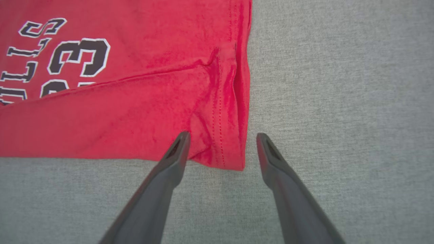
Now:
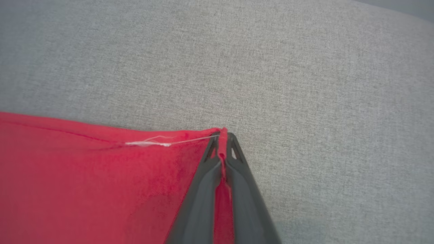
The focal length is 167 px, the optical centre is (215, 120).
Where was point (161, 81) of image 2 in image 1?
out of view
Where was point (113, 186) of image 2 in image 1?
[161, 35]
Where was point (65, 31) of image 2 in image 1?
out of view
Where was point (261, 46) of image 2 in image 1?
out of view
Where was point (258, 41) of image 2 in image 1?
out of view
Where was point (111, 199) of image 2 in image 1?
[161, 43]
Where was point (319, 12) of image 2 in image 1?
out of view
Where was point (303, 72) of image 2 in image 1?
out of view
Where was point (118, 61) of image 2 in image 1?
out of view
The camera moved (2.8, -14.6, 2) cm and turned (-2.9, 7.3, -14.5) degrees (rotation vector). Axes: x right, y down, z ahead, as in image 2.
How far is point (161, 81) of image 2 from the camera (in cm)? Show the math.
In image 1: out of view, so can't triangulate
Depth: about 14.1 cm
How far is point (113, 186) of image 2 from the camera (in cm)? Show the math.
In image 1: (161, 35)
Lens distortion: small
With the camera's turn undone = (161, 35) rotated by (2.9, -7.3, 14.5) degrees = (161, 6)
Parallax in y = 6 - 186 = -180 px
Pixels from centre = 6 - 120 = -114 px
Depth = (focal length * move down - pixels from centre * move ahead) / parallax = (167 * (-14.6) - (-114) * 2) / (-180) = (-2438.2 - (-228)) / (-180) = -2210.2 / (-180) = 12.3 cm
